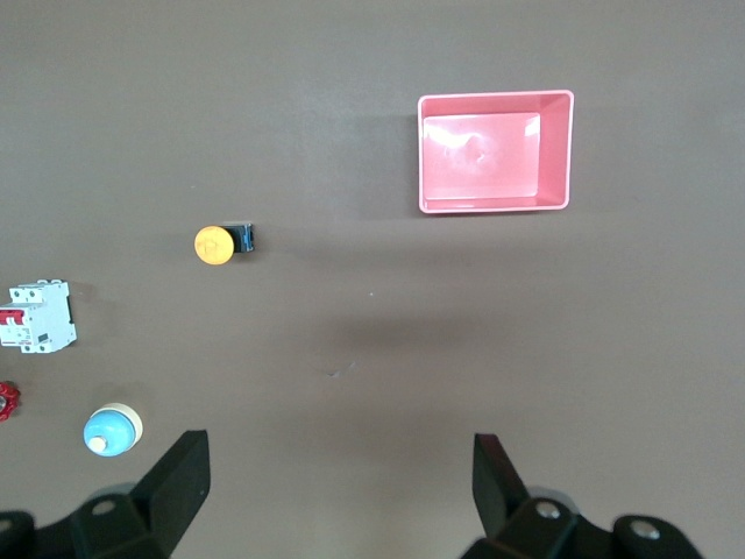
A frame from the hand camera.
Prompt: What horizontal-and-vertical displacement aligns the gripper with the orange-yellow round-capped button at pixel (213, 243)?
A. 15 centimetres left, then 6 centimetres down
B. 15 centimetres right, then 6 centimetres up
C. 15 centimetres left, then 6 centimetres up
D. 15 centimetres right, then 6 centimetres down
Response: C

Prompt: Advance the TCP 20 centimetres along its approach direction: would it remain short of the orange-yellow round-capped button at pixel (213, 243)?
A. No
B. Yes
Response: B

